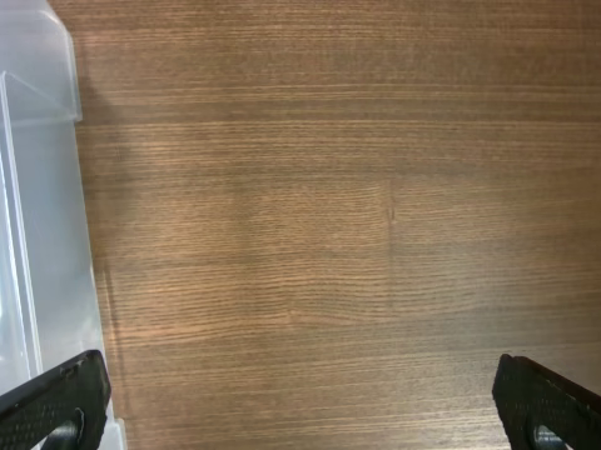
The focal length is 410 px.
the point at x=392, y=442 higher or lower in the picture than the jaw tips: lower
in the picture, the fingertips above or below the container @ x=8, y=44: below
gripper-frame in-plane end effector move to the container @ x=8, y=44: 12.5 centimetres left; 7.0 centimetres up
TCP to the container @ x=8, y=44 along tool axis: 10.8 centimetres
